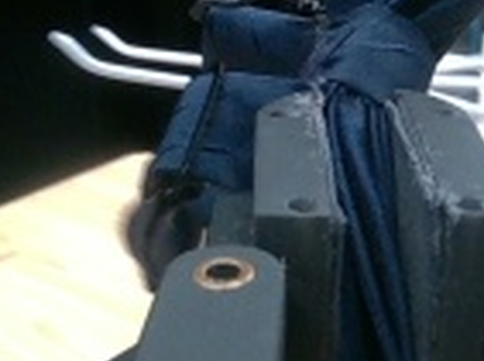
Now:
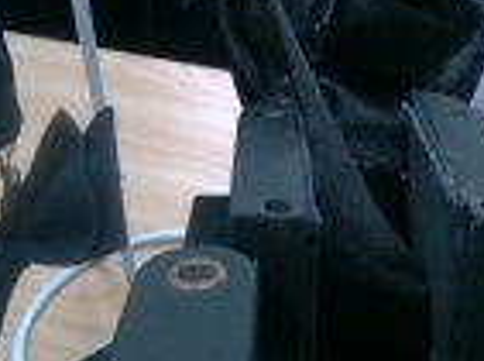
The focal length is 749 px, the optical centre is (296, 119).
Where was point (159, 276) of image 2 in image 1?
on the gripper
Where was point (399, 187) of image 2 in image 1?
moved
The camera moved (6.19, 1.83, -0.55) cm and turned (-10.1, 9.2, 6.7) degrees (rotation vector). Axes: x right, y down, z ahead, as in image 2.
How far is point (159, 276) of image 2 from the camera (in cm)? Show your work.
Match in image 1: it moves with the camera, so can't triangulate
Depth by eye ≈ 7.0 cm
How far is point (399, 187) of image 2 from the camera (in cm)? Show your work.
Match in image 1: it moved, so can't triangulate
Depth by eye ≈ 10.5 cm
